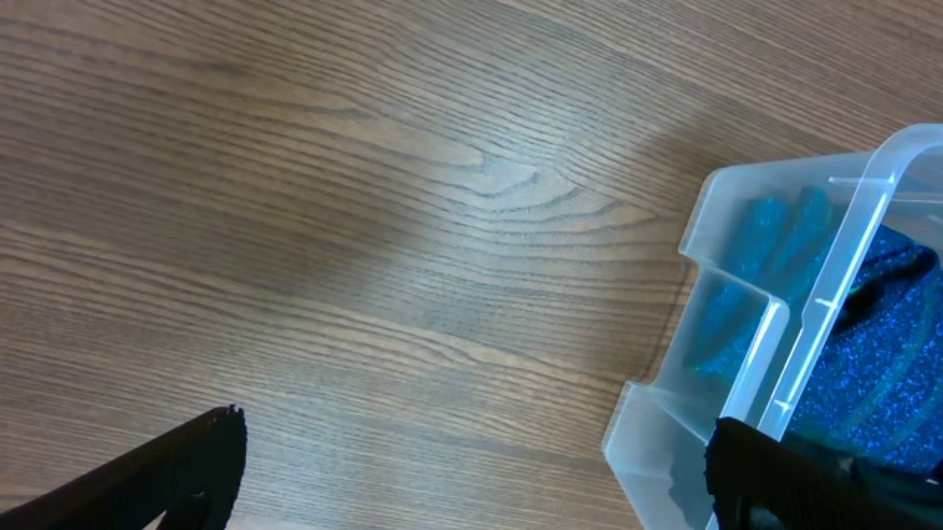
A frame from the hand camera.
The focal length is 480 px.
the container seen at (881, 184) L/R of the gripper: right
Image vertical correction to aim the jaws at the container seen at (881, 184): up
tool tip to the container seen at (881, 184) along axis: 12.6cm
